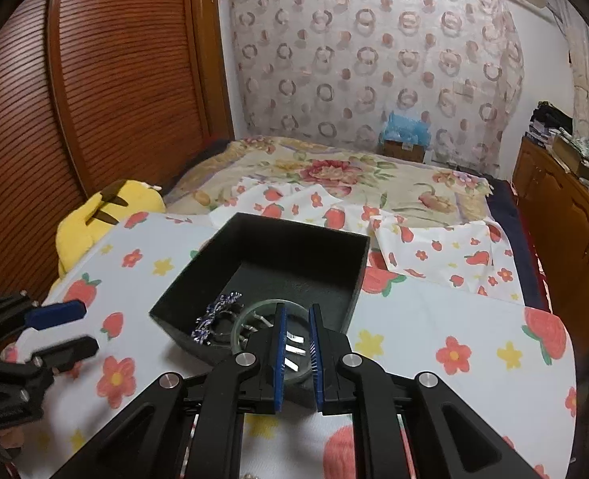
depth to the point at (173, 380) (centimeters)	6.3
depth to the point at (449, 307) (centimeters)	19.3
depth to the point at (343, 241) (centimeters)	19.9
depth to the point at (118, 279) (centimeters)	25.6
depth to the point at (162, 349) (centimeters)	18.5
